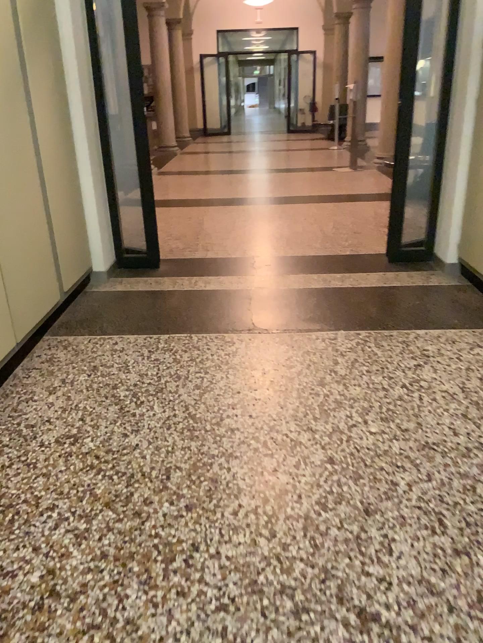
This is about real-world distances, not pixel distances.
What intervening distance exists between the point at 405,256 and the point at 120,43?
2543 millimetres

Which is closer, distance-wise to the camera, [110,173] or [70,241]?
[70,241]

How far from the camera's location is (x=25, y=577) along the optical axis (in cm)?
155

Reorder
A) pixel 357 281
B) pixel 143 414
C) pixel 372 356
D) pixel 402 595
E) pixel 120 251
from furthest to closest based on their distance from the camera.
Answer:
pixel 120 251 > pixel 357 281 > pixel 372 356 > pixel 143 414 > pixel 402 595

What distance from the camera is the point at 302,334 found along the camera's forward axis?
3012 millimetres

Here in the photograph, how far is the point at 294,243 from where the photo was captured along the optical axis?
4.68m

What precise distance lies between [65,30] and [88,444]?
2.58 m

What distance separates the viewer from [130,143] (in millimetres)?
3877

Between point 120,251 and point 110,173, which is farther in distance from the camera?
point 120,251

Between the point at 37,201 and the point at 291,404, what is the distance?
173 cm

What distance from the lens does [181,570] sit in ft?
5.12

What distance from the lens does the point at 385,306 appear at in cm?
333

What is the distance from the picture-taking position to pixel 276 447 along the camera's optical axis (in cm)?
209

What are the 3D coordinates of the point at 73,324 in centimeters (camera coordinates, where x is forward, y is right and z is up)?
(322, -100, -6)

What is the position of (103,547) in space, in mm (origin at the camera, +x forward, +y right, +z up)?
(1645, -420, -715)

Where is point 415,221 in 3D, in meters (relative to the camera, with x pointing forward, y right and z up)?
(4.47, 1.45, 0.78)

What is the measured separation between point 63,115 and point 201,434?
89.1 inches

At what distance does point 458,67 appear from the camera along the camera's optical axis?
3.47m

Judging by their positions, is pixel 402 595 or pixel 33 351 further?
pixel 33 351

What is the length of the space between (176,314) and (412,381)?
1.49 meters

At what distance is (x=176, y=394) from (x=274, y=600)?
115 centimetres

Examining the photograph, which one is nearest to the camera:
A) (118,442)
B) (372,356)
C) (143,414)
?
(118,442)

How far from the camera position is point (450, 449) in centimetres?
204
